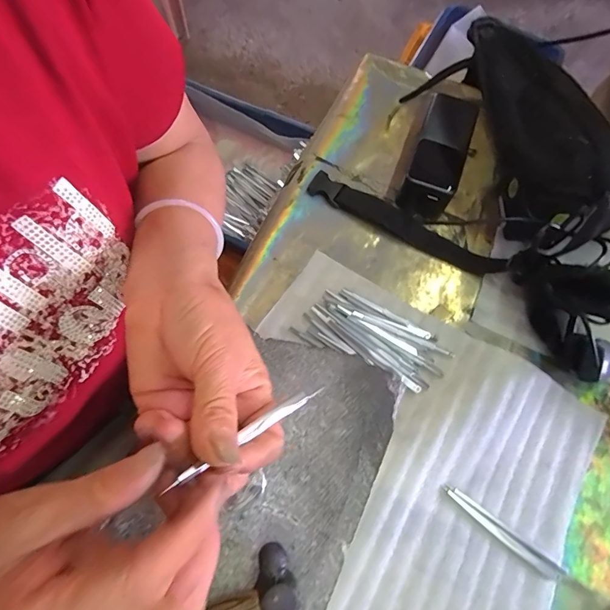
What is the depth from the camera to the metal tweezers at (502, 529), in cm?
30.9
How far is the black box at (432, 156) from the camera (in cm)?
41.3
